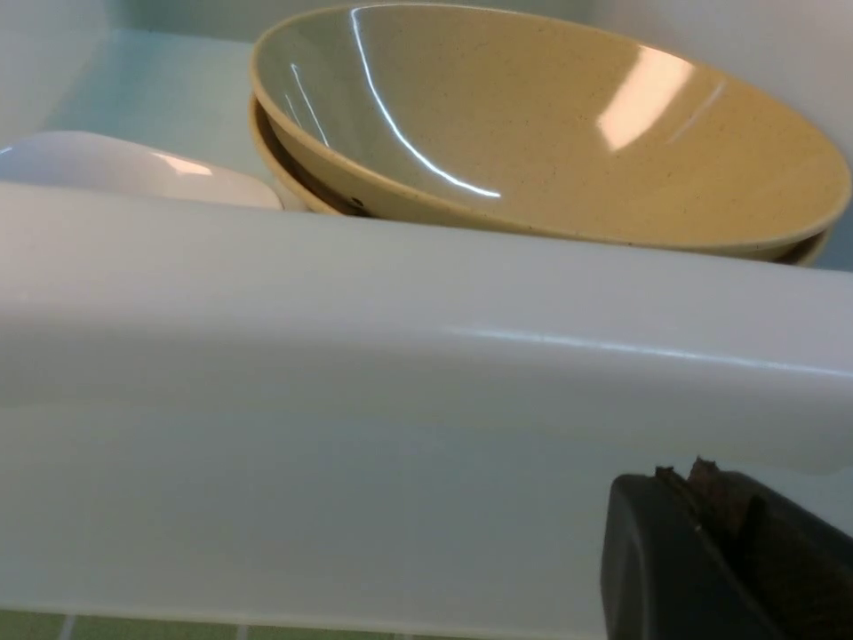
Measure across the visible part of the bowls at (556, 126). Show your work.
True span ~ 20.9 cm
Edge pixels: (253, 94), (844, 158)
Apparent span = sqrt((844 - 253)**2 + (158 - 94)**2) = 594 px
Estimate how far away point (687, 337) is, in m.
0.141
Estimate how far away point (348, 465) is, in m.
0.160
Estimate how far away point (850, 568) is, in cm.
9.1
